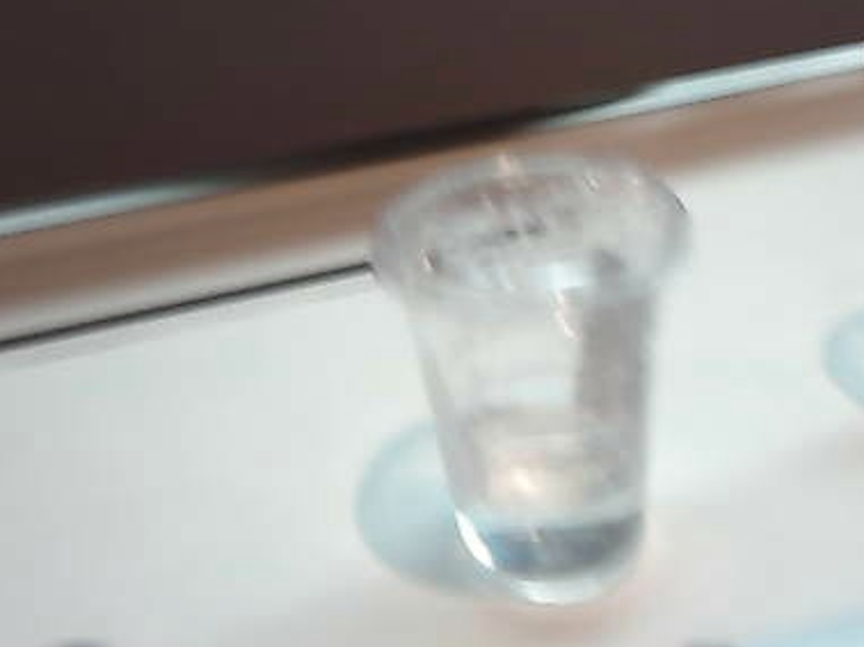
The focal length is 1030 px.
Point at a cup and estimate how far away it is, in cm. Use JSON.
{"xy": [531, 371], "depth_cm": 29.9}
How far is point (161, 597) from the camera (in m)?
0.361
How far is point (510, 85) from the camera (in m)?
0.668
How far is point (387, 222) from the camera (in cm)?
32.0
